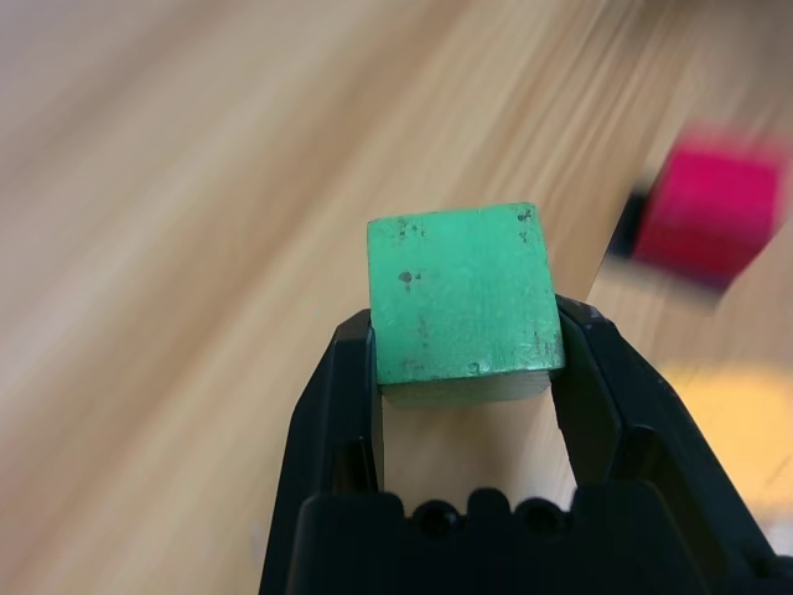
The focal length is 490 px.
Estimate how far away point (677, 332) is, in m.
0.208
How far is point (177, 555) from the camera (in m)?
0.183
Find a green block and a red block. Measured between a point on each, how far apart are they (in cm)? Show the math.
Green block: pixel (461, 288), depth ~ 11.3 cm
Red block: pixel (709, 220), depth ~ 18.9 cm
Difference across the image ~ 11.0 cm
Depth difference = 18.9 - 11.3 = 7.6 cm
Total distance = sqrt(difference across the image**2 + depth difference**2) = sqrt(11.0**2 + 7.6**2) = 13.4 cm
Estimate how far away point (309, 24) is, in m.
0.341
